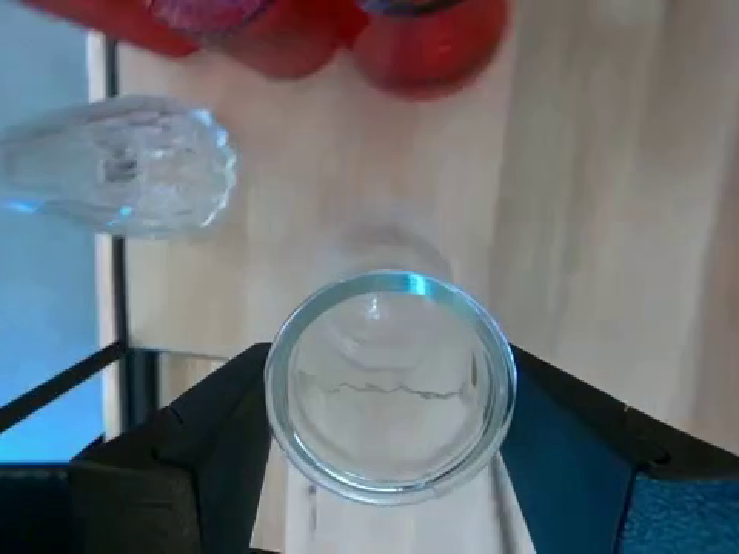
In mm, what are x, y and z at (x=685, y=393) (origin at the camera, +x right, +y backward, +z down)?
(178, -288, 66)

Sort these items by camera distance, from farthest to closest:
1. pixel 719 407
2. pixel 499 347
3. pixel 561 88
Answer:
pixel 719 407 > pixel 561 88 > pixel 499 347

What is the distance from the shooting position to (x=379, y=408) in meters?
0.10

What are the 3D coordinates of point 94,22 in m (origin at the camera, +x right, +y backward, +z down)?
(-0.102, -0.179, -0.095)

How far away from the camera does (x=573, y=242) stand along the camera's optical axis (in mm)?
280

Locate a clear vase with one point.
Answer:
[385, 383]

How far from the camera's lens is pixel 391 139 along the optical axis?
23.8cm

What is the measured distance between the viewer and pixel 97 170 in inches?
6.82

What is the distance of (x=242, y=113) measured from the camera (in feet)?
0.80

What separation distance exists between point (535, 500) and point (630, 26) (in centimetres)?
25.6

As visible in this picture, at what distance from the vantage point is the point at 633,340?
11.28 inches

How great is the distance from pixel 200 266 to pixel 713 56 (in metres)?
0.28

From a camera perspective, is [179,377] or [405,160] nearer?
[405,160]

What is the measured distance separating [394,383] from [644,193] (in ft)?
0.75

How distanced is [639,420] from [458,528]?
11.52 inches

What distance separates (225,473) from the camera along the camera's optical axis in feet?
0.22

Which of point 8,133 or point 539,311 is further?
point 539,311

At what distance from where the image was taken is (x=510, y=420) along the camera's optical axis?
94 mm
